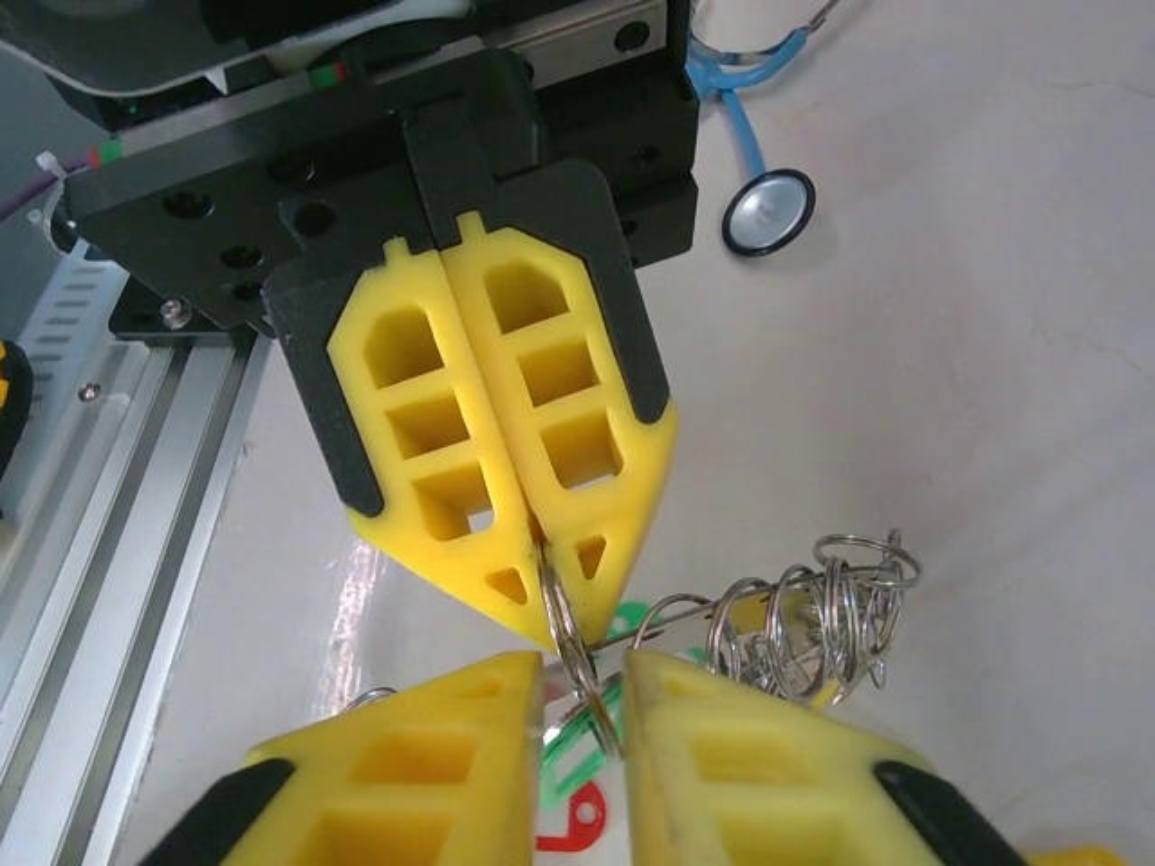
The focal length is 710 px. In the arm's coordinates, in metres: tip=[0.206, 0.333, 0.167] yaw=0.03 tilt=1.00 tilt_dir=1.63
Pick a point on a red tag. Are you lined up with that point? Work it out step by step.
Red tag: pixel (587, 803)
Spot straight below the gripper: (599, 781)
Offset right in the image ≈ -0.003 m
Offset up in the image ≈ -0.007 m
Image right, in the arm's axes = (cos(yaw), sin(yaw)) = (cos(0.03), sin(0.03)) = (1.000, 0.030)
Image up, in the arm's axes = (-sin(yaw), cos(yaw)) = (-0.030, 1.000)
Move = offset right · image right + offset up · image up = -0.003 · (1.000, 0.030) + (-0.007) · (-0.030, 1.000) = (-0.003, -0.007) m
Goal = tip + move = (0.206, 0.333) + (-0.003, -0.007) = (0.203, 0.326) m
Length of the move = √((-0.003)² + (-0.007)²) = 0.008 m
Lined up (within 0.02 m)? 0.008 < 0.02, so yes
